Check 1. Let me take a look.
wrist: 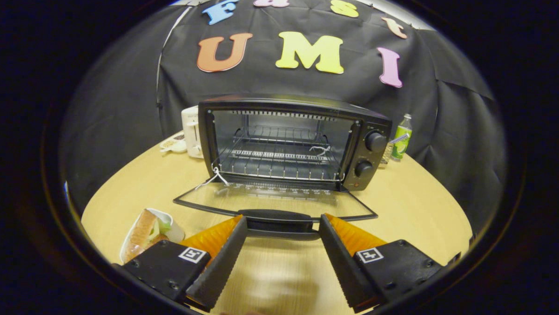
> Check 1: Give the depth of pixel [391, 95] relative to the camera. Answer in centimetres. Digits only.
58.9
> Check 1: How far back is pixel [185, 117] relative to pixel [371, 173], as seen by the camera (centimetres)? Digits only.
7.5
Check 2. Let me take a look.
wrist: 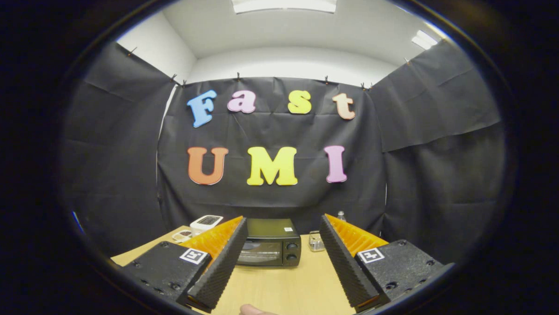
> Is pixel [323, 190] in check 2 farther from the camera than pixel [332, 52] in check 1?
Yep
